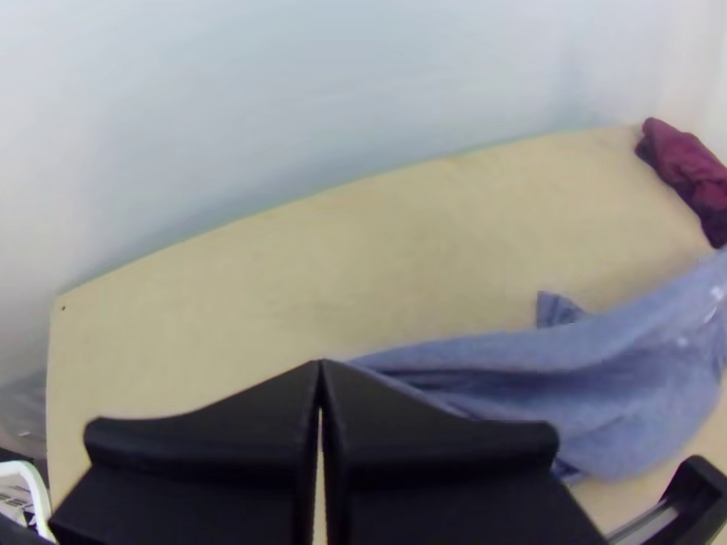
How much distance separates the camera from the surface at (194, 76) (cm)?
The depth is 26.8 cm.
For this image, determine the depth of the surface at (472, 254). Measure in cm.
Roughly 35.4 cm from the viewpoint.
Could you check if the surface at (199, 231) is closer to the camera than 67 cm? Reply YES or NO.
YES
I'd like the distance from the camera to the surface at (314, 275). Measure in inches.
Approximately 13.6 in.
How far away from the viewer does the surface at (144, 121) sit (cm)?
About 27.4 cm.
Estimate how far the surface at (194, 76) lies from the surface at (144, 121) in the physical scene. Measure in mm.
Just about 68 mm.
